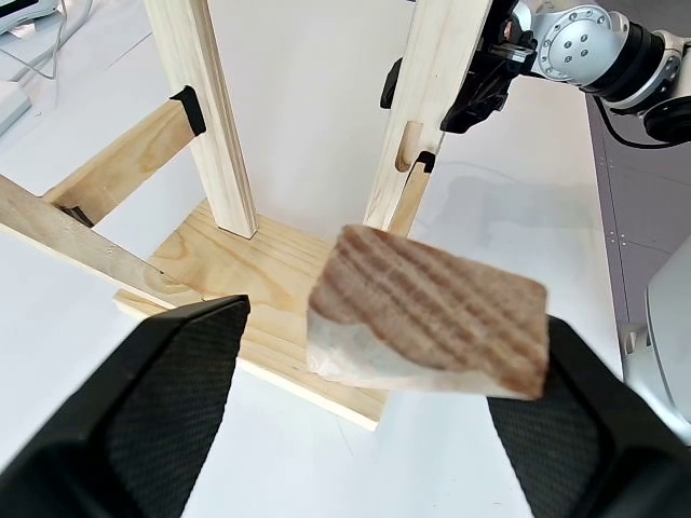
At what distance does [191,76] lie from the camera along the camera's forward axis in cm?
19.1

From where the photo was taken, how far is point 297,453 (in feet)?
0.787

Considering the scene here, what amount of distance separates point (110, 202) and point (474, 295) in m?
0.174

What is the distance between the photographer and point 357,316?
0.074m

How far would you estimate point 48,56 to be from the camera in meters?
0.472

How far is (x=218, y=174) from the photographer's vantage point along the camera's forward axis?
0.251 m

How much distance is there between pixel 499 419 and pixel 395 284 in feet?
0.132

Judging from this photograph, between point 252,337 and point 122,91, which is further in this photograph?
point 122,91

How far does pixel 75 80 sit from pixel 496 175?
57.8 centimetres

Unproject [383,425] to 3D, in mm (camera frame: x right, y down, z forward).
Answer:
(24, 110, 253)

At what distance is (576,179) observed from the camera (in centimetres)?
40.5

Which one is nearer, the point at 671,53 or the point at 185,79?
the point at 185,79

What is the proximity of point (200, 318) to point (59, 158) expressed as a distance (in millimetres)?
451

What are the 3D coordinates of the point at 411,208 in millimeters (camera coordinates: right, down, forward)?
(36, -45, 198)

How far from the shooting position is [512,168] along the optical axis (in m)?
0.408

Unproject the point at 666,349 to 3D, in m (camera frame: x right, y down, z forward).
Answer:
(0.235, 0.049, 0.243)

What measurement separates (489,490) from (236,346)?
236mm

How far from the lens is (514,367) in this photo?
2.41 inches

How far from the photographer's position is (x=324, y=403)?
0.820 ft

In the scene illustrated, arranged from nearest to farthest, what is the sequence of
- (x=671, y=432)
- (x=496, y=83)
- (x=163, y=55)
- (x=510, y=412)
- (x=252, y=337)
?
(x=671, y=432), (x=510, y=412), (x=163, y=55), (x=496, y=83), (x=252, y=337)

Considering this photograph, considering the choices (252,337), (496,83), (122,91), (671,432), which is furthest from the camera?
(122,91)

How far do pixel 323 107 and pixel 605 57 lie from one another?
31.0 cm
